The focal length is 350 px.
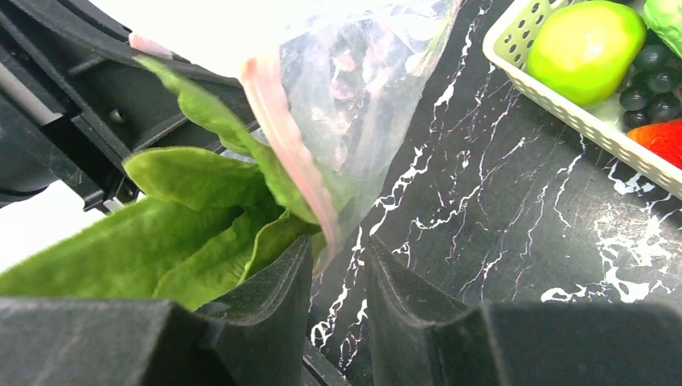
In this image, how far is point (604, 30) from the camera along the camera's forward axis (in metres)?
0.242

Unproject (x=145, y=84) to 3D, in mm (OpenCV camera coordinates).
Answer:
(-88, -50, 155)

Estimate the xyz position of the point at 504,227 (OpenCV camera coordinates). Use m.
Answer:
(0.156, 0.030, 0.331)

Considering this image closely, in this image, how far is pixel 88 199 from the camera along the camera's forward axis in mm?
152

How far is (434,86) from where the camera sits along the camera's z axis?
0.402 meters

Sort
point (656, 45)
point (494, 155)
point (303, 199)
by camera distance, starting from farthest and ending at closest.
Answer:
1. point (494, 155)
2. point (656, 45)
3. point (303, 199)

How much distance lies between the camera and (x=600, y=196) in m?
0.290

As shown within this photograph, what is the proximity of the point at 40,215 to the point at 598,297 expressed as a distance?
0.731m

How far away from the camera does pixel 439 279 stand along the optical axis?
36.1 cm

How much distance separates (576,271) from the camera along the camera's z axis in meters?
0.291

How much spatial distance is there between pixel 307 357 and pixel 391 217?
212 mm

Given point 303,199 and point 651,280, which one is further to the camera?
point 651,280

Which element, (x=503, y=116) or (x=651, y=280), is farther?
(x=503, y=116)

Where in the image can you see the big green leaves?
(185, 226)

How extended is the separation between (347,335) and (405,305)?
0.371 meters

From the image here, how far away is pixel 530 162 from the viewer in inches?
12.87

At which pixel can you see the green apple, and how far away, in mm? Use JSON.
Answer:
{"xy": [582, 48], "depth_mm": 247}

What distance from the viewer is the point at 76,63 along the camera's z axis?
13.9cm

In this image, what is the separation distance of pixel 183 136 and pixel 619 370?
7.09 inches
